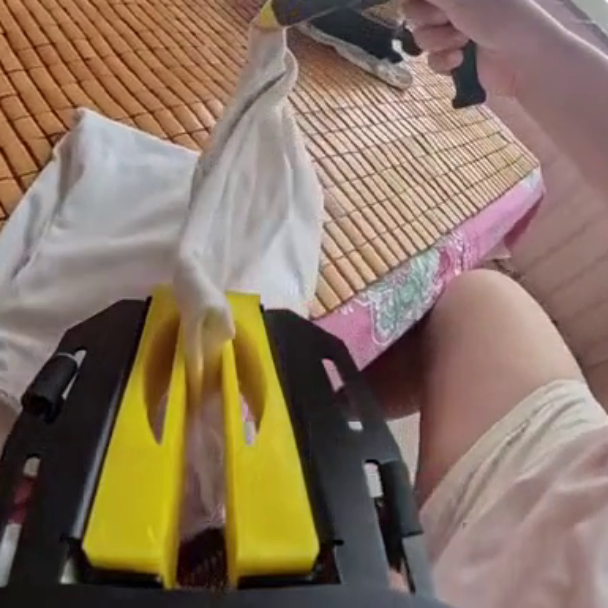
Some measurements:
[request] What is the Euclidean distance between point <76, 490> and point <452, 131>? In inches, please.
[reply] Around 38.0 in.
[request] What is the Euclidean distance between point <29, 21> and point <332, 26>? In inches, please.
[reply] Around 22.0 in.
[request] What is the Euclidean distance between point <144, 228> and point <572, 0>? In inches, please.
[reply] Around 65.7 in.
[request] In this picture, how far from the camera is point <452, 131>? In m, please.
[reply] 0.875 m, roughly.
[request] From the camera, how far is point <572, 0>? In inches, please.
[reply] Maybe 46.8 in.
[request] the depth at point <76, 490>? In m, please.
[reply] 0.063 m, roughly.
